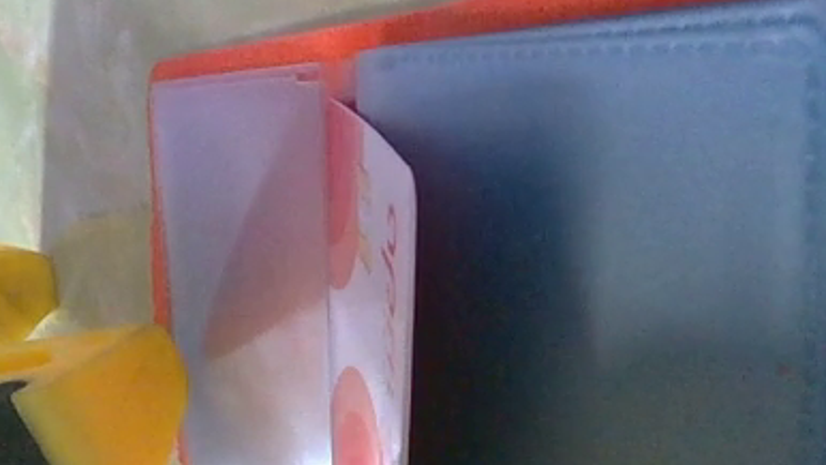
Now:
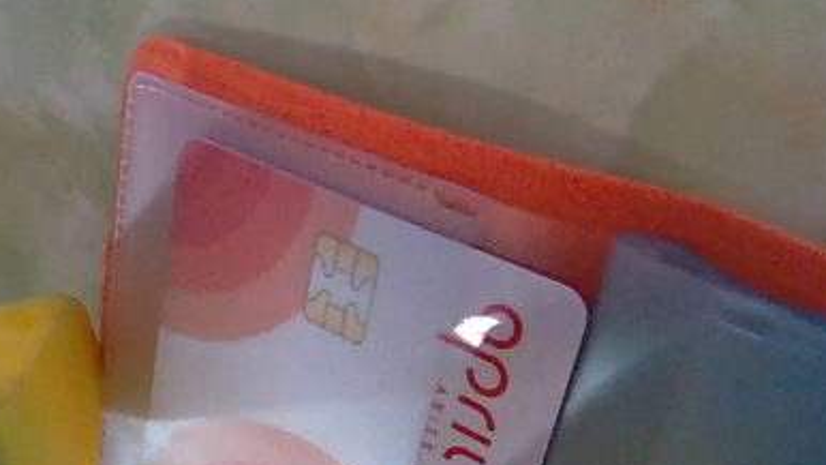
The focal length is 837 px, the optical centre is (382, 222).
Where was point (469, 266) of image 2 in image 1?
moved
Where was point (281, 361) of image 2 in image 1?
[306, 352]
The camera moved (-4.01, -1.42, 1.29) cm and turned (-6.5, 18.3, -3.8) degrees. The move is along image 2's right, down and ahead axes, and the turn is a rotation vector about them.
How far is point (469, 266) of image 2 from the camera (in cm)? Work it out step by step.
In image 1: it moved, so can't triangulate
Depth by eye ≈ 9.1 cm
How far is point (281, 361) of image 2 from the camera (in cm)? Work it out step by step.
In image 1: (306, 352)
Lens distortion: small
Corrected for the turn = (306, 352) rotated by (6.5, -18.3, 3.8) degrees = (15, 247)
Shift in x = 15 - 281 = -266 px
Pixels from centre = 15 - 382 = -367 px
Depth = (focal length * move right - pixels from centre * move ahead) / shift = (837 * (-4.01) - (-367) * 1.29) / (-266) = (-3356.37 - (-473.43)) / (-266) = -2882.94 / (-266) = 10.8 cm
